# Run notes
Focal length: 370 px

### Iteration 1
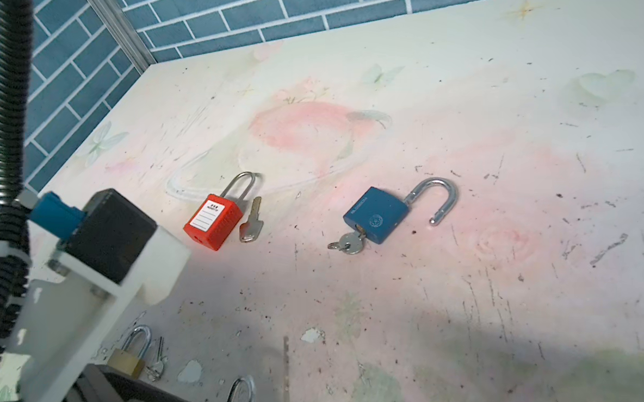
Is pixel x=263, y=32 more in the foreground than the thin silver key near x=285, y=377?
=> Nope
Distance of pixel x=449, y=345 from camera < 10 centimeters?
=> Nope
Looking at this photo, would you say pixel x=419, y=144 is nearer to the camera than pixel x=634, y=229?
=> Nope
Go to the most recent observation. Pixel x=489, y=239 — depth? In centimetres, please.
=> 26 centimeters.

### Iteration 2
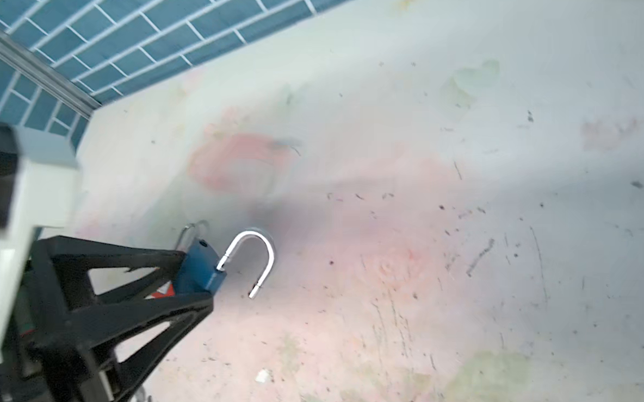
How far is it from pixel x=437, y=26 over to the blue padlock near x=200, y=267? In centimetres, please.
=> ~31 centimeters
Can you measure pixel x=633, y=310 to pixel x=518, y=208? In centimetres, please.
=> roughly 8 centimeters
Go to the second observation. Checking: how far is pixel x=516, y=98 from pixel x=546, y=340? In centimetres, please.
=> Looks like 17 centimeters.
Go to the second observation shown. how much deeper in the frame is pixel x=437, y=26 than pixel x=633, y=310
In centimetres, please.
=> That's about 16 centimeters.
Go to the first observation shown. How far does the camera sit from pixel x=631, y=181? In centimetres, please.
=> The camera is 26 centimeters from pixel x=631, y=181.
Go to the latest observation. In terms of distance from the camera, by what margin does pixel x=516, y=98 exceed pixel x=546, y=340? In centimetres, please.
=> The gap is 8 centimeters.
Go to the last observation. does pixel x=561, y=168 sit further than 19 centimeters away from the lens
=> Yep
